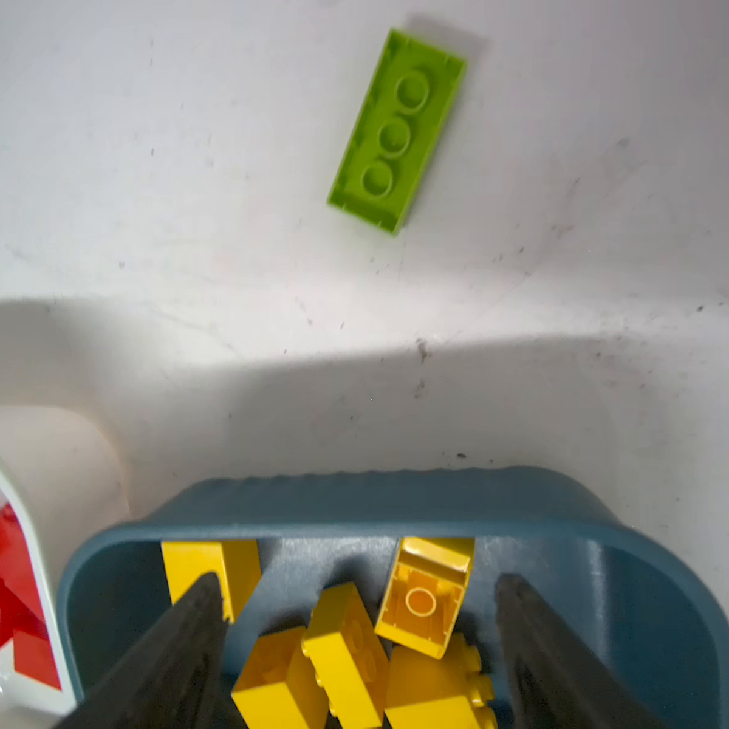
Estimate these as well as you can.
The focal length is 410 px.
Q: Compared to the glossy lime oblong brick at column 418, row 77, which way vertically is the small square yellow plastic brick at column 280, row 700 in the image, down or up?
A: down
Q: Which way must the small square yellow plastic brick at column 280, row 700 move to reach the glossy lime oblong brick at column 418, row 77, left or right?
A: right
Q: With the gripper camera view in mind, would the glossy lime oblong brick at column 418, row 77 be narrower than 5 cm? Yes or no?
A: yes
